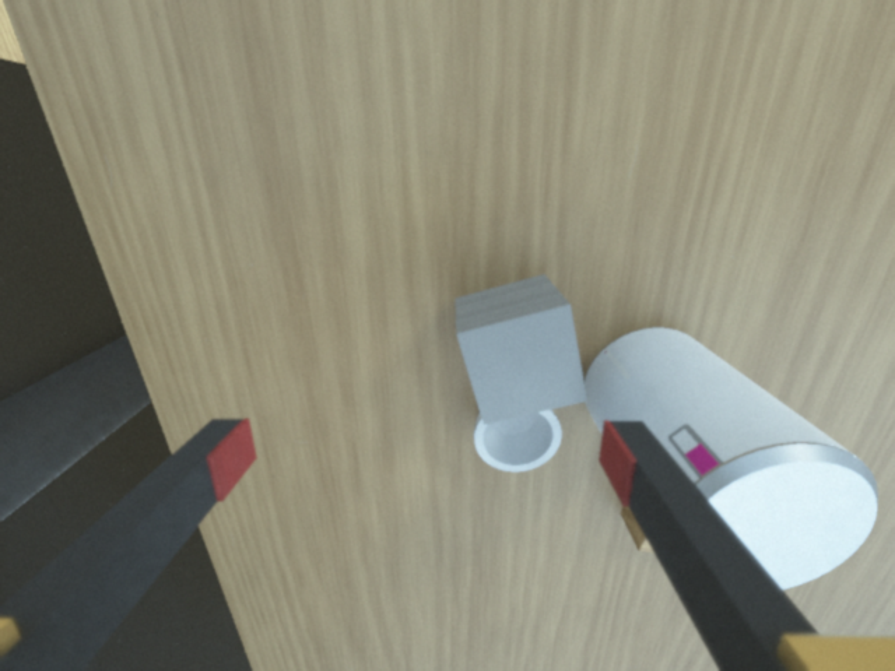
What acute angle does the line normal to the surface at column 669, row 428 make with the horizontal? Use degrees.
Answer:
0°
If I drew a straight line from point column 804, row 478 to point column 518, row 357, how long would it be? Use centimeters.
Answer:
10.7 cm
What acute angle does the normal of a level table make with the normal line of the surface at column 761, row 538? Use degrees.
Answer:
0°
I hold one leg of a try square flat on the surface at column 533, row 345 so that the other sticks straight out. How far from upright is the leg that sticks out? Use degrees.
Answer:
0°
